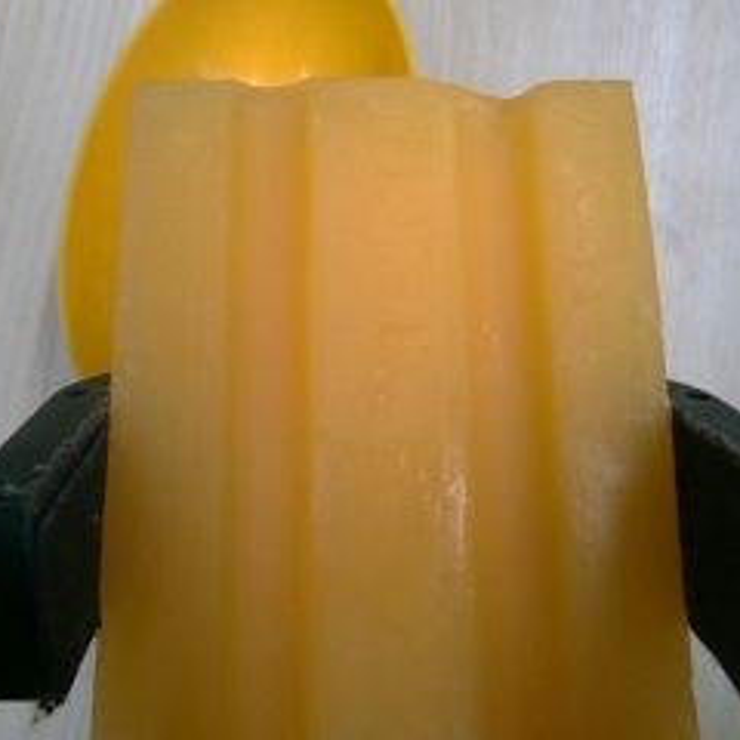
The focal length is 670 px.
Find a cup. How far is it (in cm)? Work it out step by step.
Pixel: (390, 383)
Endpoints: (112, 408), (667, 408)
Size in the image = 667 - 112 = 555 px
Real size ≈ 6.6 cm
Depth = focal length * real size / size in the image = 670 * 6.6 / 555 = 8.0 cm
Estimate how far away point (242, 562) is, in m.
0.076
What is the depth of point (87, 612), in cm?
7.7
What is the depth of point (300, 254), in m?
0.081
